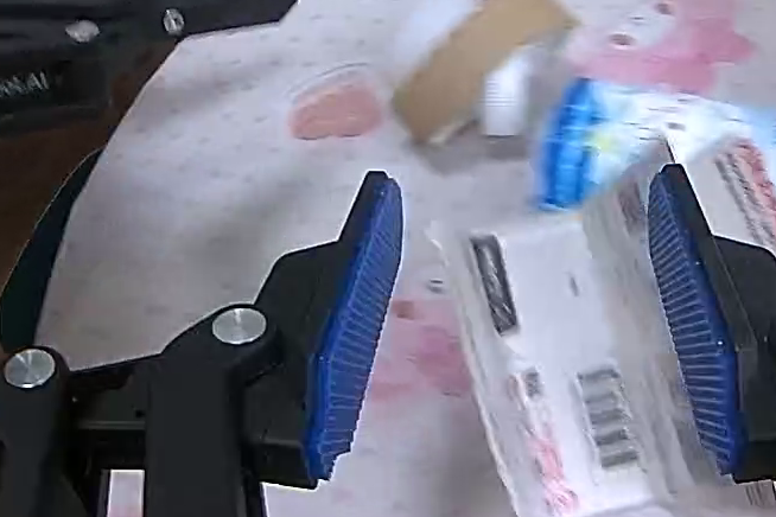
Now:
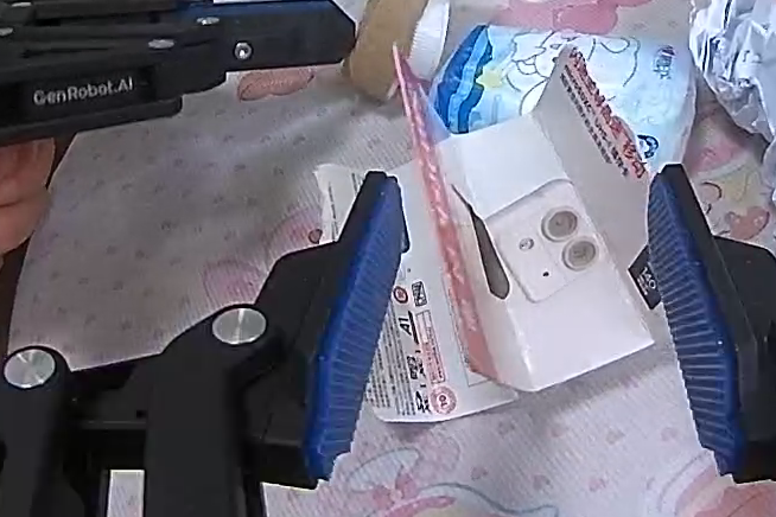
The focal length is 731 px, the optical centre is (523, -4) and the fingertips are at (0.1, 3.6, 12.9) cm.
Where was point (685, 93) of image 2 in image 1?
out of view
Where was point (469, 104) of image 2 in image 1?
[582, 171]
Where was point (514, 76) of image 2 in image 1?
[628, 140]
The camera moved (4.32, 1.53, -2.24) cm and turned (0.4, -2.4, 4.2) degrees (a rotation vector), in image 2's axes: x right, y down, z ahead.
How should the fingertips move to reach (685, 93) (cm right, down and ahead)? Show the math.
In image 1: out of view, so can't triangulate
Estimated depth: about 20.7 cm
Right of the camera = (x - centre x) * depth / focal length = (685 - 523) * 20.7 / 731 = 4.6 cm
Down from the camera = (y - centre y) * depth / focal length = (93 - (-4)) * 20.7 / 731 = 2.7 cm
Offset = (right, down, depth) - fingertips = (4.6, 2.7, 20.7) - (0.1, 3.6, 12.9) = (4.5, -0.9, 7.8) cm
Between the fingers? no
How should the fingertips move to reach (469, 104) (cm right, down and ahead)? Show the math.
In image 1: (582, 171)
Lens distortion: small
With the camera's turn undone = (582, 171) rotated by (-0.4, 2.4, -4.2) degrees = (626, 171)
Disparity in x = 626 - 469 = 157 px
Pixels from centre = 626 - 523 = 103 px
Depth = (focal length * move right - pixels from centre * move ahead) / disparity = (731 * 4.32 - 103 * (-2.24)) / 157 = (3157.92 - (-230.72)) / 157 = 3388.64 / 157 = 21.6 cm
Right of the camera = (x - centre x) * depth / focal length = (469 - 523) * 21.6 / 731 = -1.6 cm
Down from the camera = (y - centre y) * depth / focal length = (104 - (-4)) * 21.6 / 731 = 3.2 cm
Offset = (right, down, depth) - fingertips = (-1.6, 3.2, 21.6) - (0.1, 3.6, 12.9) = (-1.7, -0.4, 8.7) cm
Between the fingers? no
